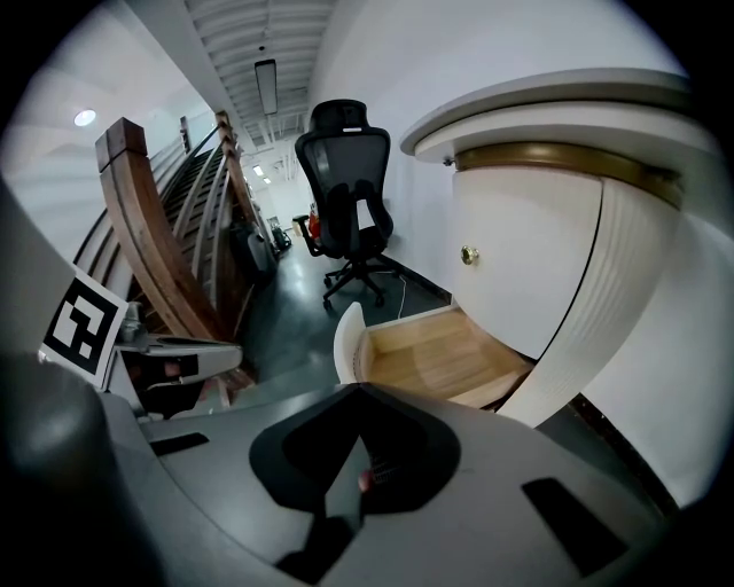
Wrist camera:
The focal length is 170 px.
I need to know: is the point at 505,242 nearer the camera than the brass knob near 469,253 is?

yes

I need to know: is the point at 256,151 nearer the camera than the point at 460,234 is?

no

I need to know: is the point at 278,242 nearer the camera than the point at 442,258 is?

no

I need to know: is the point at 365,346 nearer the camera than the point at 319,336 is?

yes

